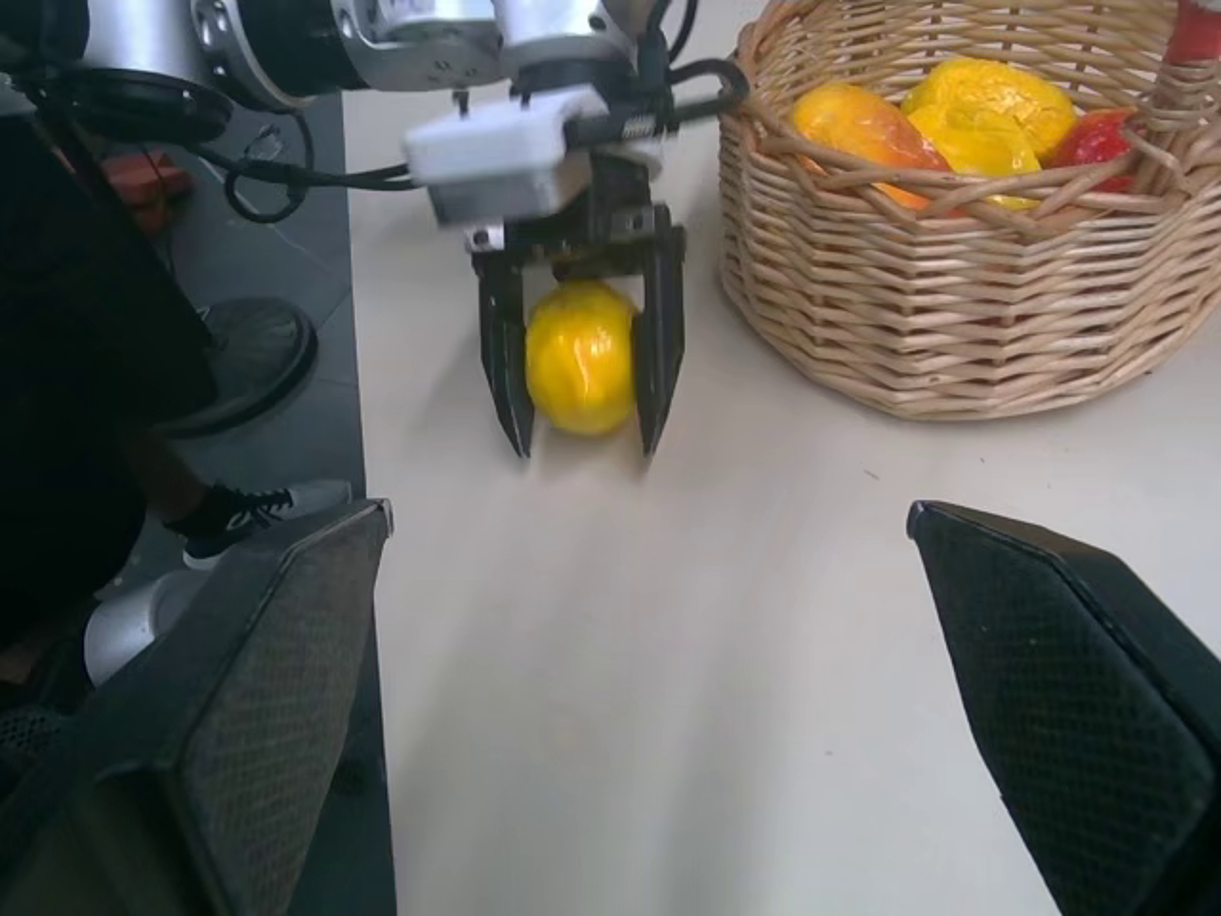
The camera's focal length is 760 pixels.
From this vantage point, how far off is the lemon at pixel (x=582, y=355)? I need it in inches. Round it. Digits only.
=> 11
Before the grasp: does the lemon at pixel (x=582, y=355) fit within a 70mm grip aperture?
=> Yes
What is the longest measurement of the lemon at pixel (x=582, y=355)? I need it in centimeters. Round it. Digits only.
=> 6
